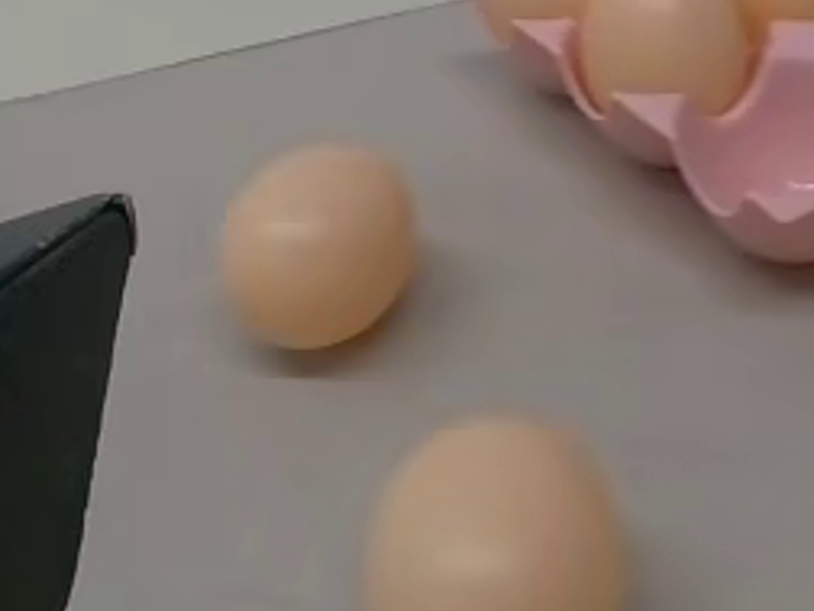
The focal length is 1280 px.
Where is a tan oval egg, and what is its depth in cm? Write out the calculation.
Pixel: (492, 567)
Endpoints: (363, 575), (625, 575)
Apparent span = 625 - 363 = 262 px
Actual span ~ 3.9 cm
Distance from the camera = focal length * actual span / apparent span = 1280 * 3.9 / 262 = 19.1 cm
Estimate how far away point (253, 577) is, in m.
0.212
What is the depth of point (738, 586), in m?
0.201
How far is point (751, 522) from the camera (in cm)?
21.3
